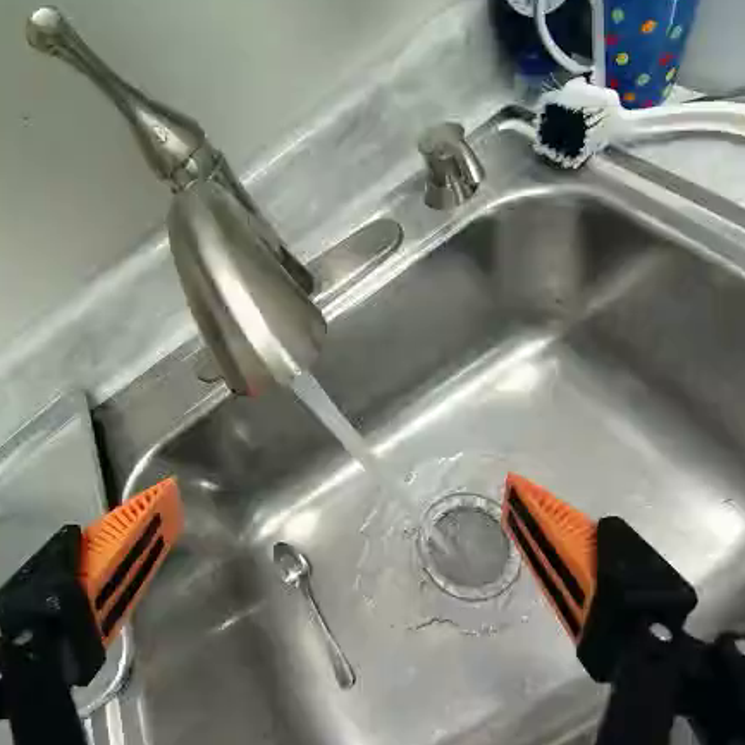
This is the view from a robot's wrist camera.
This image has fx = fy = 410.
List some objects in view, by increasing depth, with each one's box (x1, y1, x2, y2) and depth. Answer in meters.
- silver faucet: [26, 7, 325, 394], 0.159 m
- silver faucet: [418, 122, 485, 210], 0.379 m
- sink drain strainer: [416, 492, 520, 600], 0.456 m
- metal spoon: [272, 542, 356, 688], 0.501 m

